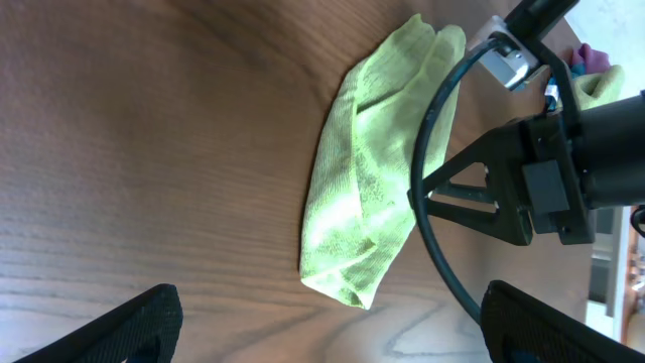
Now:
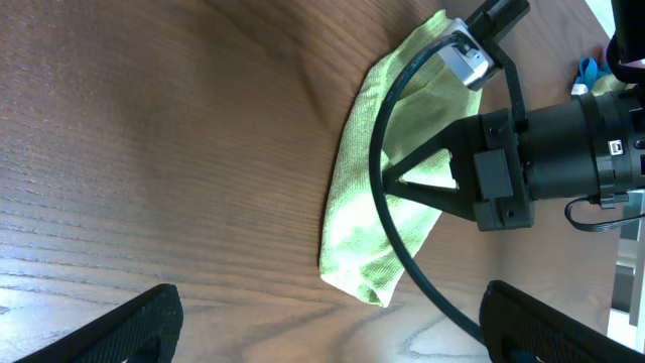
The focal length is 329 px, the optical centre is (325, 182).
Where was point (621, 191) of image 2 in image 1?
moved
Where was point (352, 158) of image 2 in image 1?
[328, 162]
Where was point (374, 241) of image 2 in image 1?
[353, 244]
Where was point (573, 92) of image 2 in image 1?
[547, 93]
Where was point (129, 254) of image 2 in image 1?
[103, 265]
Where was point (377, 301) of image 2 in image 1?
[359, 304]
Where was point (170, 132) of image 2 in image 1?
[144, 140]
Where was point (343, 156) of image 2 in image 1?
[320, 160]
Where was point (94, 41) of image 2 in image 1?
[60, 49]
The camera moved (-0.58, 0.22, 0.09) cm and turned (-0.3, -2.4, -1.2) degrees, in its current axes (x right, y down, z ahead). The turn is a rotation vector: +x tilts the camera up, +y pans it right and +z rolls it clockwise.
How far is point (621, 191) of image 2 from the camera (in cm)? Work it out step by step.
Same point in image 1: it moved, so can't triangulate
Depth by eye ≈ 17.4 cm
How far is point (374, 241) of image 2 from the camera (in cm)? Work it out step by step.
Same point in image 1: (353, 244)
Lens distortion: small
With the camera's turn undone = (353, 244) rotated by (0.3, 2.4, 1.2) degrees = (366, 243)
Parallax in x = 366 − 374 = -8 px, too small to triangulate
Depth by eye ≈ 28.9 cm
